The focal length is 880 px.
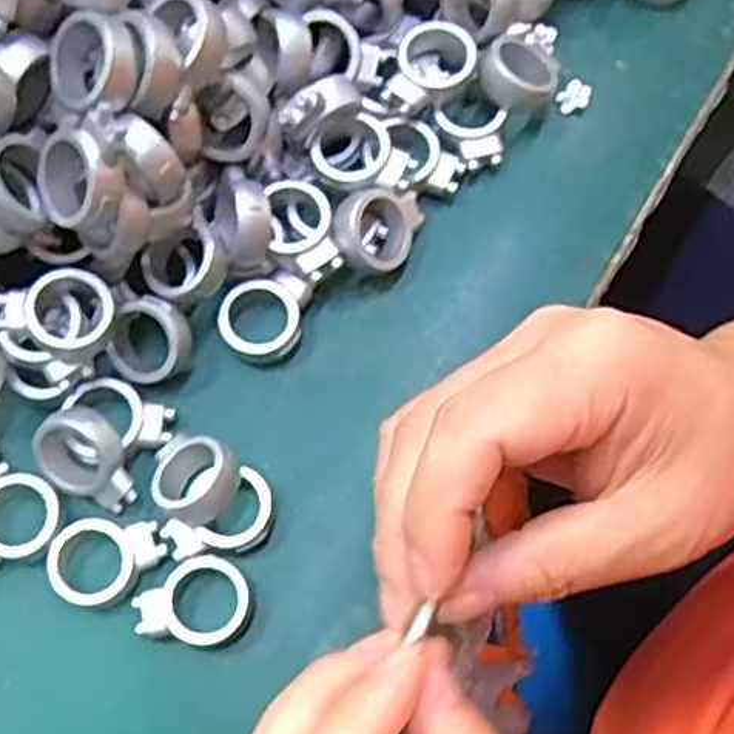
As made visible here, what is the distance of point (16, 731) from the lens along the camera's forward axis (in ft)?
0.809

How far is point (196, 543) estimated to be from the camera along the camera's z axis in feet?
0.848

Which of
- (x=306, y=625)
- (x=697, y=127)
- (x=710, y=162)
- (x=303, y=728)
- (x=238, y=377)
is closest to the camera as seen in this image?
(x=303, y=728)

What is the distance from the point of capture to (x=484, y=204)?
31.1 centimetres

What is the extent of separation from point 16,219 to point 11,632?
12.1cm

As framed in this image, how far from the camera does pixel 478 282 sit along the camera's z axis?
0.300 metres

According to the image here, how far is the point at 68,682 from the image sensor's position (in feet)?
0.825

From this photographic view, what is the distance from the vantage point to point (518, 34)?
331mm

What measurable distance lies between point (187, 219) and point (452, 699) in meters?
0.163

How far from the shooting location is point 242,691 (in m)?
0.252

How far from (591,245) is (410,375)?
0.075 m

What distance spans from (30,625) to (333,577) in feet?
0.306

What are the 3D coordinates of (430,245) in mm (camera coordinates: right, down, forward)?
(21, -40, 306)

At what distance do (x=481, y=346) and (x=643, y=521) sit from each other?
0.321 ft

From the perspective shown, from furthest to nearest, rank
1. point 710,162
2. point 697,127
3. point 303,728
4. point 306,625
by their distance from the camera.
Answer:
point 710,162 → point 697,127 → point 306,625 → point 303,728

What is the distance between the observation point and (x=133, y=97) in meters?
0.255

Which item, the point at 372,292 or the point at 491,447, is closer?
the point at 491,447

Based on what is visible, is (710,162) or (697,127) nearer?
(697,127)

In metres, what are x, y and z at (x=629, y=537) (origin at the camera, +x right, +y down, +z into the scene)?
(0.063, 0.041, 0.210)

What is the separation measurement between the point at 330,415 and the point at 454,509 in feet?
0.314

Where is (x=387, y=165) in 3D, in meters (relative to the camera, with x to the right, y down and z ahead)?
(0.006, -0.064, 0.294)

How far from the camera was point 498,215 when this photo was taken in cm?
30.9
